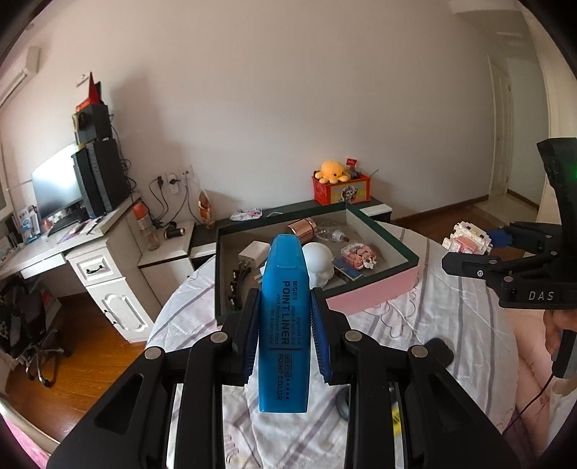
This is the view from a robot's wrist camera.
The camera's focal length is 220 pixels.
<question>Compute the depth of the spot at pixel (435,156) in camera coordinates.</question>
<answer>About 156.9 cm</answer>
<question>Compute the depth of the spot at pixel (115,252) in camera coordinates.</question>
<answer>About 78.4 cm</answer>
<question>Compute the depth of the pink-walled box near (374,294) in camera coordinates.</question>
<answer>About 26.8 cm</answer>
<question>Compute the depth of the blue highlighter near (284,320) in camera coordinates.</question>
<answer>About 9.7 cm</answer>
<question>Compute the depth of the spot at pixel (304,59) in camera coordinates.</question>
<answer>About 103.9 cm</answer>
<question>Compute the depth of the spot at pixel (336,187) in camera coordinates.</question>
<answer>About 124.1 cm</answer>
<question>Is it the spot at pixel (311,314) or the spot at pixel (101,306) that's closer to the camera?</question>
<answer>The spot at pixel (311,314)</answer>
